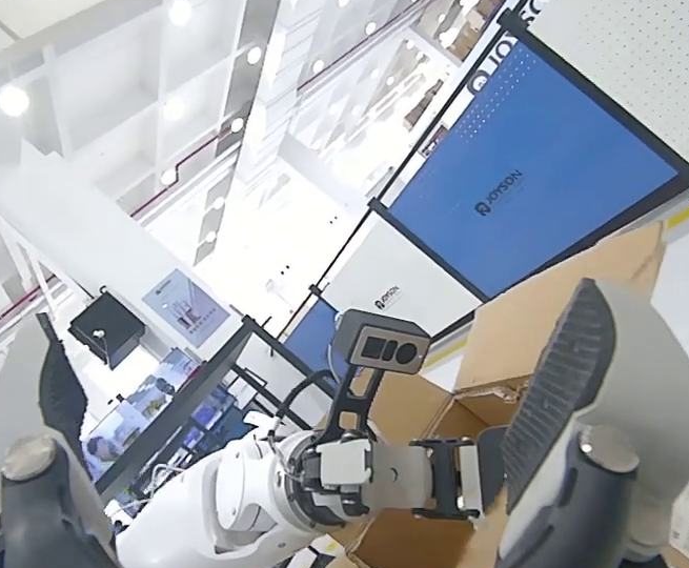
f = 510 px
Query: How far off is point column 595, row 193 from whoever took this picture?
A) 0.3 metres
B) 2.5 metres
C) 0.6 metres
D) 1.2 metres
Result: B
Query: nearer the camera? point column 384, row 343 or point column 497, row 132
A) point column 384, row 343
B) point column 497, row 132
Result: A
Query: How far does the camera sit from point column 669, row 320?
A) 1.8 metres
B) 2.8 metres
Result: A
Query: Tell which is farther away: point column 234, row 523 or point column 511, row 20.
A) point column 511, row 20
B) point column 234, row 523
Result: A
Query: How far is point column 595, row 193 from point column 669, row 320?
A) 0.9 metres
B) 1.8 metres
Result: A
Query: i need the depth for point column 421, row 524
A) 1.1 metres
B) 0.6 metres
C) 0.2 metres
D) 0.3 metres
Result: B
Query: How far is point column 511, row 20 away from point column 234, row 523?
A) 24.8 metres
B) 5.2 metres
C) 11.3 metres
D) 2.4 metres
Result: D
